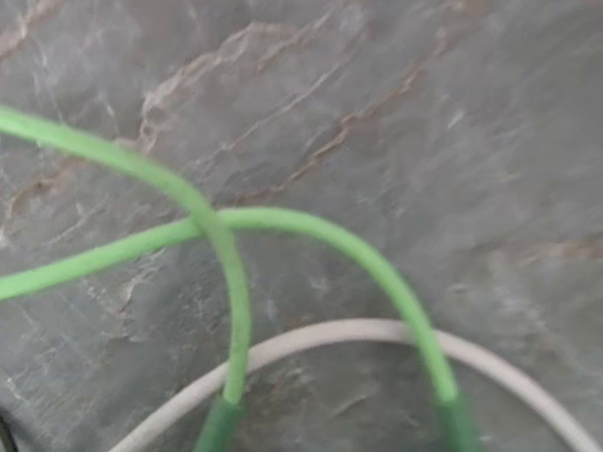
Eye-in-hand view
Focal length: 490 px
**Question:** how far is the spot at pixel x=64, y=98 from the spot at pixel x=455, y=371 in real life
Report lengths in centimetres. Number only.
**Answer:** 11.0

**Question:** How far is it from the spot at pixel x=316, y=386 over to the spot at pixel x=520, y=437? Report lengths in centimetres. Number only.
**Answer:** 4.1

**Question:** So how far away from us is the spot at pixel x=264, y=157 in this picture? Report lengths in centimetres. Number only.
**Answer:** 11.5

